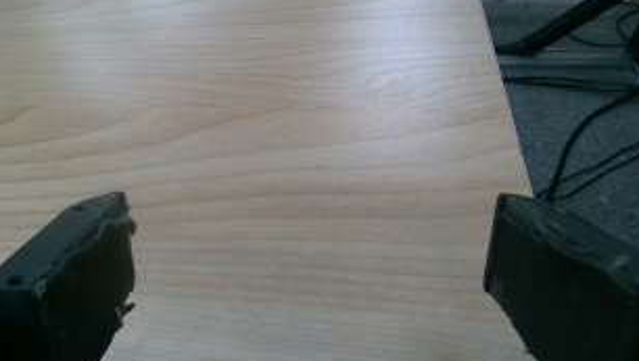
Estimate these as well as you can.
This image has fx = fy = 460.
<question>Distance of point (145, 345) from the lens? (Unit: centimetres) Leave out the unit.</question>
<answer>11.6</answer>
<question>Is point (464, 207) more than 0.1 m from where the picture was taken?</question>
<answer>yes</answer>
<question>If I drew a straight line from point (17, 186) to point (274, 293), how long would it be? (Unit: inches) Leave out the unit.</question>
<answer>4.2</answer>
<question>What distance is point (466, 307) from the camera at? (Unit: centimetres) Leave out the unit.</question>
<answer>12.3</answer>
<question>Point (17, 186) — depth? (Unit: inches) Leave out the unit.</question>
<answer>6.2</answer>
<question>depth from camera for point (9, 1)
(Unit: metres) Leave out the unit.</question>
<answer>0.263</answer>
